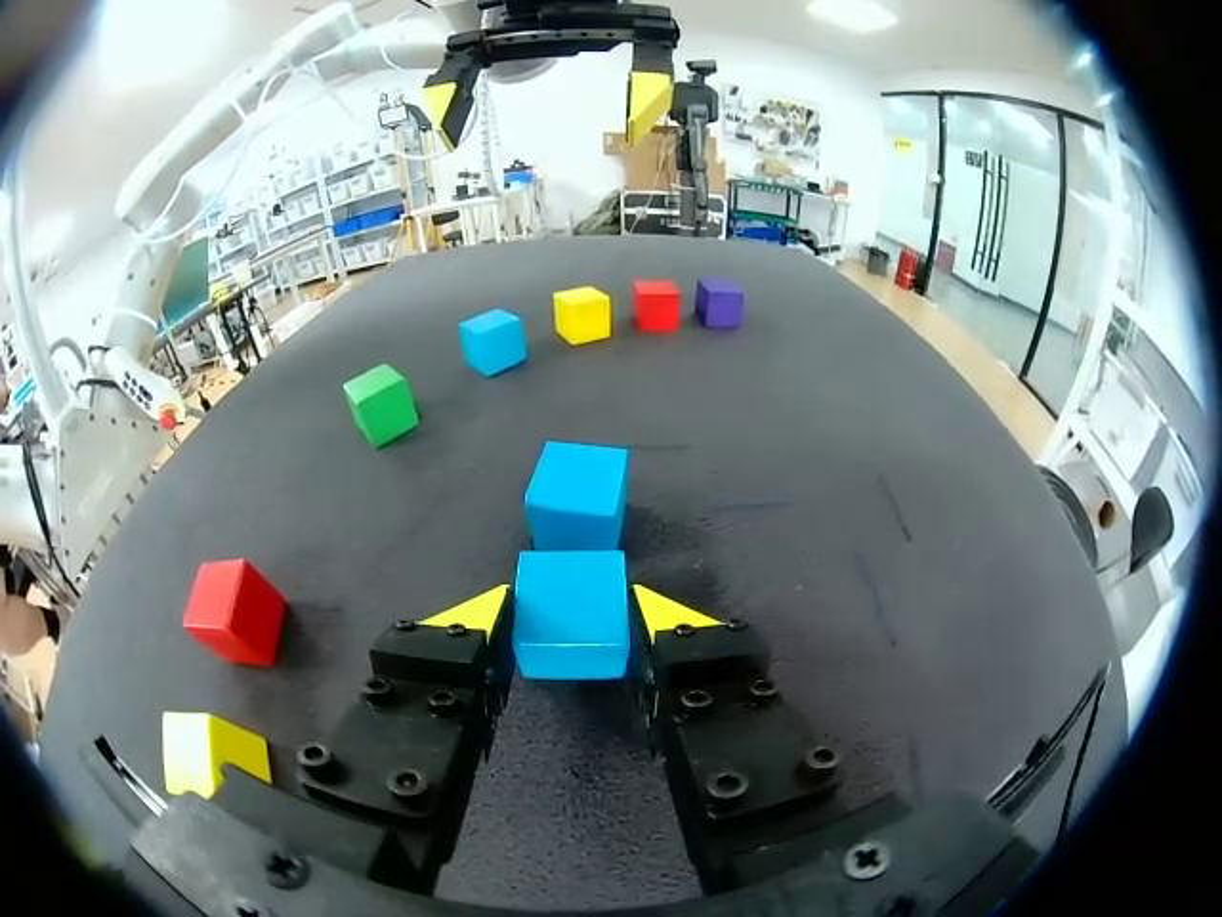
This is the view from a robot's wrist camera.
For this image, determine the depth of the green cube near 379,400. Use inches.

Approx. 7.3in.

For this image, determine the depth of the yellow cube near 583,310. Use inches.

Approx. 10.3in.

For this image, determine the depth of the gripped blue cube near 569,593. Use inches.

Approx. 3.8in.

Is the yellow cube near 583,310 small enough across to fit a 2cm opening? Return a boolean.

False

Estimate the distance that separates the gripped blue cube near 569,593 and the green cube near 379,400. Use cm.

Approx. 14.8cm.

